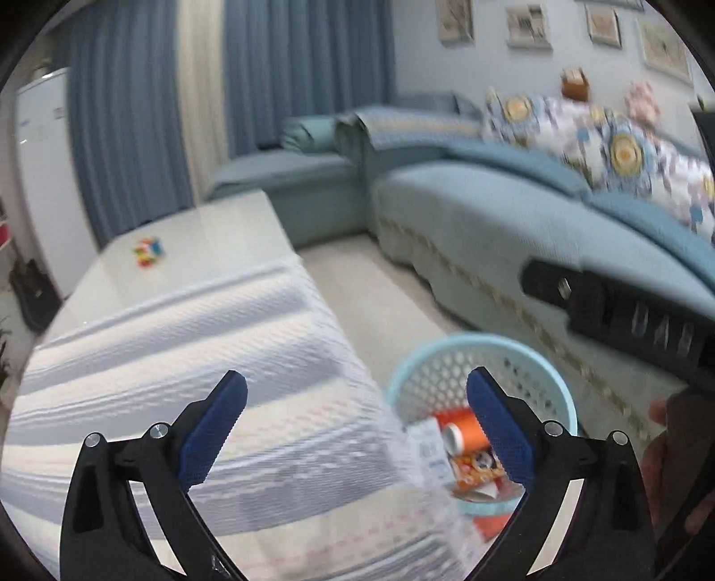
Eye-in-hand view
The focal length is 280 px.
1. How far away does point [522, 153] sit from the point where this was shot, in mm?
About 842 millimetres.
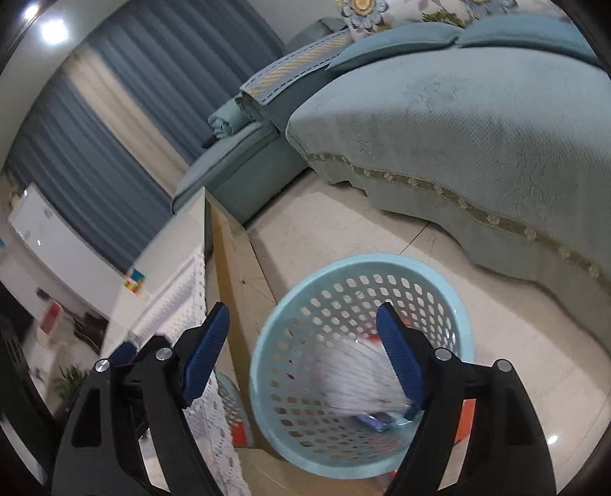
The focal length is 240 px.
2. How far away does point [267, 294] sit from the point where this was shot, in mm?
About 706 millimetres.
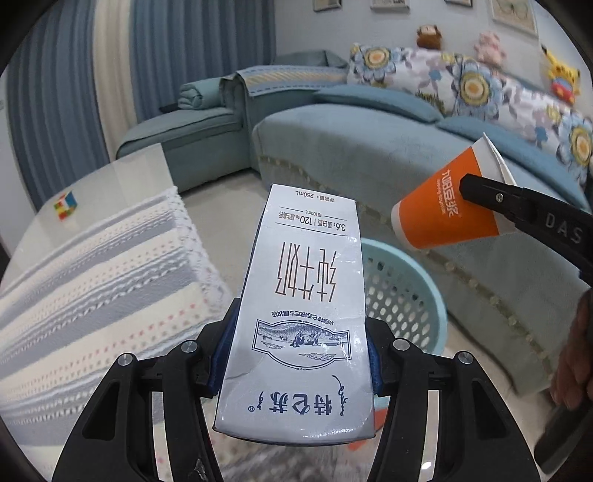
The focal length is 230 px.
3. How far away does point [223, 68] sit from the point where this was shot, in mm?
About 1624 millimetres.
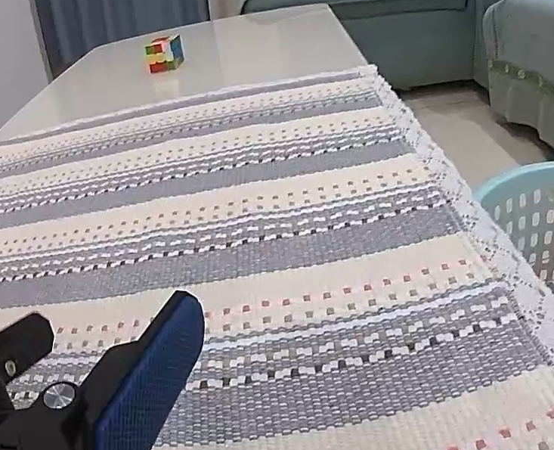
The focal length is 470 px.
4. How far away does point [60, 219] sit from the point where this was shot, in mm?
About 431 millimetres.
